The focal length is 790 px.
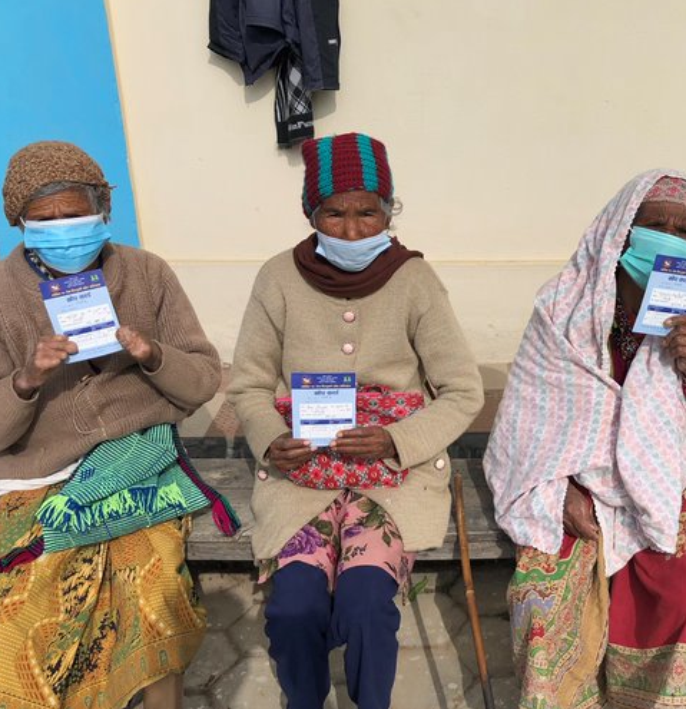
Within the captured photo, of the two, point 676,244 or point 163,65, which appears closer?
point 676,244

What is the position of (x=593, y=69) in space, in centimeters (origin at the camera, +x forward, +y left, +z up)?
(417, -134, 152)

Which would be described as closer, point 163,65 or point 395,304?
point 395,304

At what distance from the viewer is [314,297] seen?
2484 mm

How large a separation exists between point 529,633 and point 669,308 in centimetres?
97

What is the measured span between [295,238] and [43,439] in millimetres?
2401

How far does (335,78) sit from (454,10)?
0.72 meters

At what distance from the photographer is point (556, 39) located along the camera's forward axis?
4129mm

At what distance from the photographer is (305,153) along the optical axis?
2435 millimetres

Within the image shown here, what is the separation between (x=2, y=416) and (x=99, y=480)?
33 cm

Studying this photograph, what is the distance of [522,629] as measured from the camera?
220cm

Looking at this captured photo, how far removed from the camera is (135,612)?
2198 mm

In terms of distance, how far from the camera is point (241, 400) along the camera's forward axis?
2.51 m

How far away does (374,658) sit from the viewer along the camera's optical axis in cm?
212

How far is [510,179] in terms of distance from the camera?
442cm

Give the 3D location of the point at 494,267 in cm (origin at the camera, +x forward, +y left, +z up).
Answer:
(457, -88, 51)

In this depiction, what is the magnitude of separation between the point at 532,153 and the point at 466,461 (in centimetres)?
212

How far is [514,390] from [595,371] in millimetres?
290

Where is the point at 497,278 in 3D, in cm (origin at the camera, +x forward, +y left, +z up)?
(458, -90, 44)

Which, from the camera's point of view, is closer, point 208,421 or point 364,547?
point 364,547

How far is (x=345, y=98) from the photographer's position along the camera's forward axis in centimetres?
429
